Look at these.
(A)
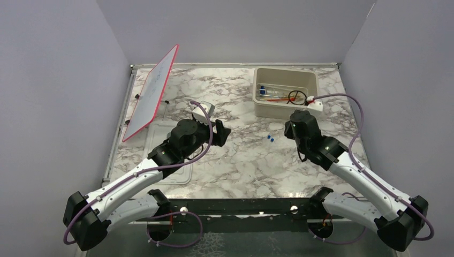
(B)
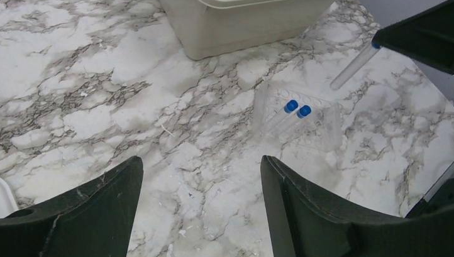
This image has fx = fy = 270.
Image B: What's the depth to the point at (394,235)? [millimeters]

48

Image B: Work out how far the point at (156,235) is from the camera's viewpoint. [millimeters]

317

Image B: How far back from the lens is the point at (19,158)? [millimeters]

303

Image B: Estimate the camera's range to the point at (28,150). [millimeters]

309

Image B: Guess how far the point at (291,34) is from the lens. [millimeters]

506

